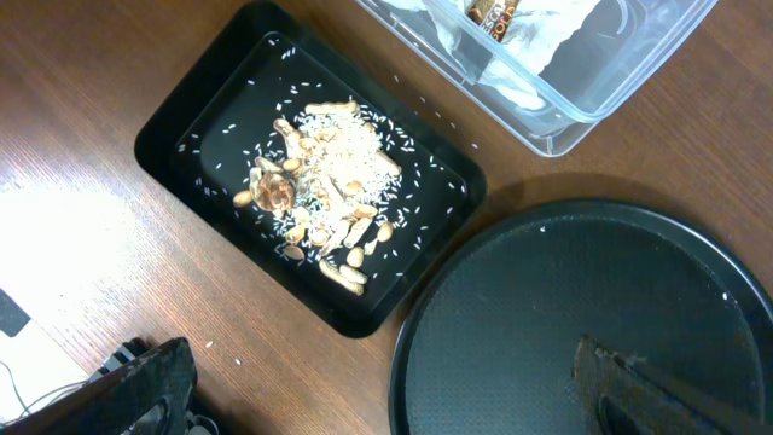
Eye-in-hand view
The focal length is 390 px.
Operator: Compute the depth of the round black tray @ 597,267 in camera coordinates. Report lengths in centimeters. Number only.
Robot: 37.0
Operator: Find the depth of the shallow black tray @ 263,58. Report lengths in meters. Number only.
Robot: 0.380
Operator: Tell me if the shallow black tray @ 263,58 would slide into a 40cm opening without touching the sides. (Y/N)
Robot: Y
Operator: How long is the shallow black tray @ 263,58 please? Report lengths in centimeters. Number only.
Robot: 27.7
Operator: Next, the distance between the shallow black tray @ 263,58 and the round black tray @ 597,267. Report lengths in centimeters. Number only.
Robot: 37.8
